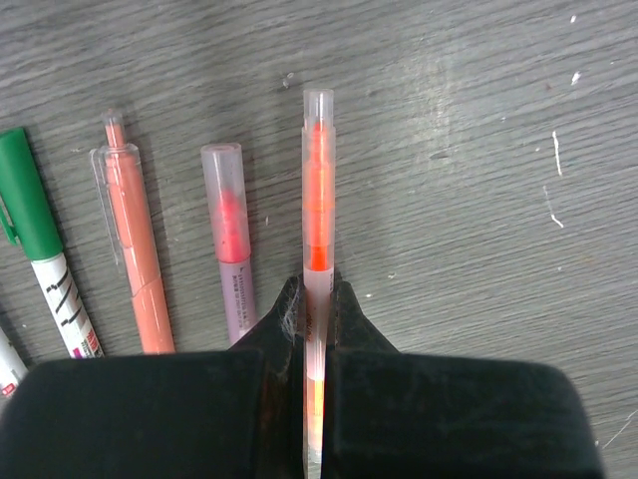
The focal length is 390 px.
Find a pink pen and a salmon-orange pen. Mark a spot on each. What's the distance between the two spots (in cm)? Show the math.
Pink pen: at (227, 235), depth ≈ 13.0 cm
Salmon-orange pen: at (136, 259), depth ≈ 13.2 cm
Offset in the image plane ≈ 3.3 cm
Depth offset = 13.2 - 13.0 = 0.2 cm
Distance = sqrt(offset in the image plane^2 + depth offset^2) = sqrt(3.3^2 + 0.2^2) = 3.3 cm
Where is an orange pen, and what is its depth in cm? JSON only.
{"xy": [317, 191], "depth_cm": 11.7}
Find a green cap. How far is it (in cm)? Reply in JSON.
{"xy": [39, 244], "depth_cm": 12.8}
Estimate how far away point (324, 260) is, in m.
0.125
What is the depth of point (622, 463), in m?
0.216
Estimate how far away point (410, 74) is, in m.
0.122
